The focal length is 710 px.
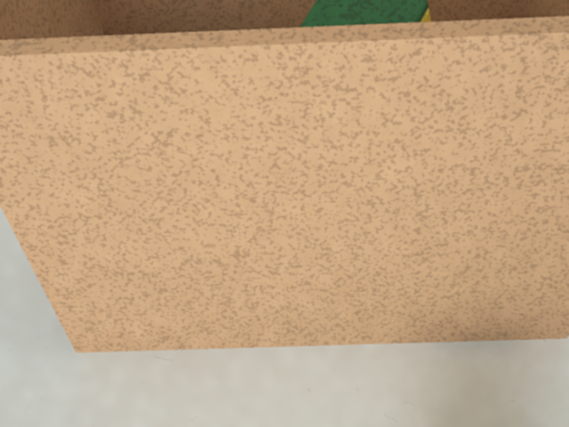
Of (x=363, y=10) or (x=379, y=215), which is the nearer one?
(x=379, y=215)

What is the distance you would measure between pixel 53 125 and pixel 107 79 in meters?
0.036

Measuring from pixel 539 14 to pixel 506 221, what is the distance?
0.154 m

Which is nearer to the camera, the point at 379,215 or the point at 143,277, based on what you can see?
the point at 379,215

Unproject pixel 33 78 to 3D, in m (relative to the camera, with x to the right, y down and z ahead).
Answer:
(-0.099, -0.053, 0.280)

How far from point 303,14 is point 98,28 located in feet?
0.451

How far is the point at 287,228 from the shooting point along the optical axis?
1.146ft

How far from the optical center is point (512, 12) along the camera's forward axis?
47.6cm

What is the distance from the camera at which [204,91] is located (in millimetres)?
285

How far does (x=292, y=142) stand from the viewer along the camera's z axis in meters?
0.306

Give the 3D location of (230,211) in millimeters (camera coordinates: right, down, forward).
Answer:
(-26, -1, 340)

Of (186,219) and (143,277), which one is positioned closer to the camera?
(186,219)

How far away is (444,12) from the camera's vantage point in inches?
18.74

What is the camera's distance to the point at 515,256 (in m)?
0.368

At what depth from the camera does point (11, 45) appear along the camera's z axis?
0.905 feet

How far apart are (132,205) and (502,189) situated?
174 millimetres

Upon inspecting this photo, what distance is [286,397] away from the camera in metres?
0.411

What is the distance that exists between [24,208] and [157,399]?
14.4cm

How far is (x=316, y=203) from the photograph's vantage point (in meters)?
0.336

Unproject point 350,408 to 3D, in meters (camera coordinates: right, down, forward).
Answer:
(0.038, 0.112, 0.405)

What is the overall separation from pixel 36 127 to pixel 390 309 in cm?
21.6
